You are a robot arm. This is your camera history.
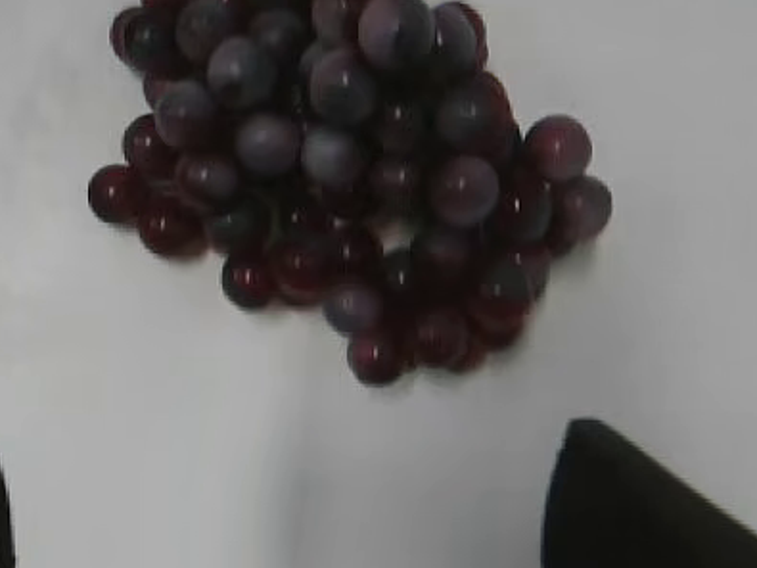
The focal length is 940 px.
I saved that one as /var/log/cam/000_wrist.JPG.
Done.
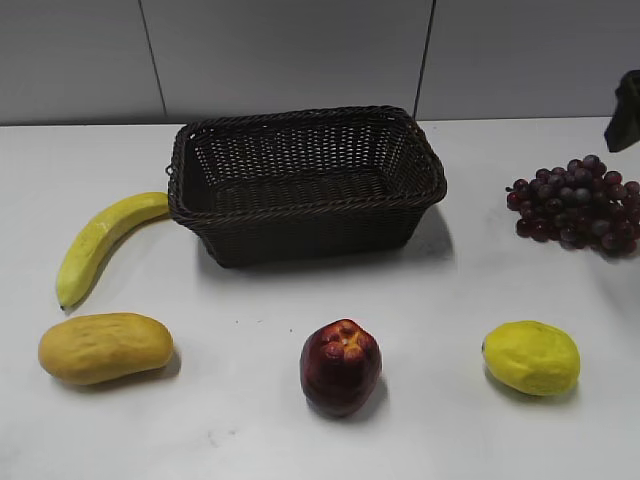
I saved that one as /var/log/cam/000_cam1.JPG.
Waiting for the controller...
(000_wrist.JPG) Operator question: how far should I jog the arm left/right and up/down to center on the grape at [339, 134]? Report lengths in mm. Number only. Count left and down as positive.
(-16, -15)
